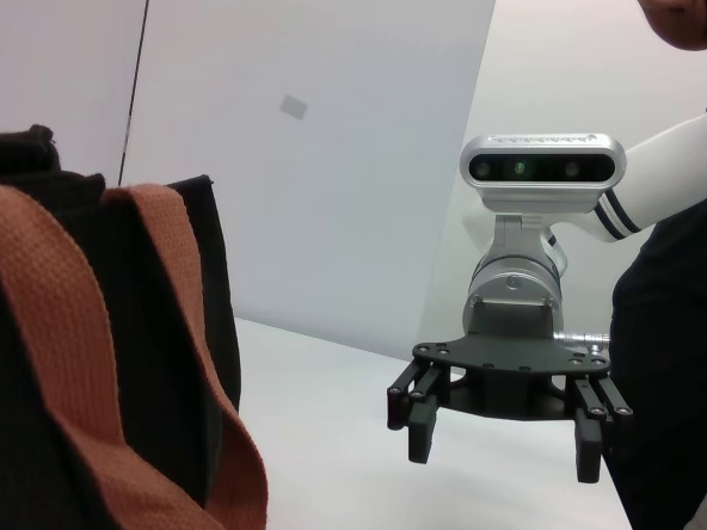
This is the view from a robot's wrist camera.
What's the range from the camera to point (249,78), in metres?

Looks like 0.872 metres.

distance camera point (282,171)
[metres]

0.886 metres.

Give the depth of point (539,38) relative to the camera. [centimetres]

Maybe 178.5 centimetres.

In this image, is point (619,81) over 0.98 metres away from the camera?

Yes.

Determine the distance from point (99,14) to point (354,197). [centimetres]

34.3 centimetres or so.

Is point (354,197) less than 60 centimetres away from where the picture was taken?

No.

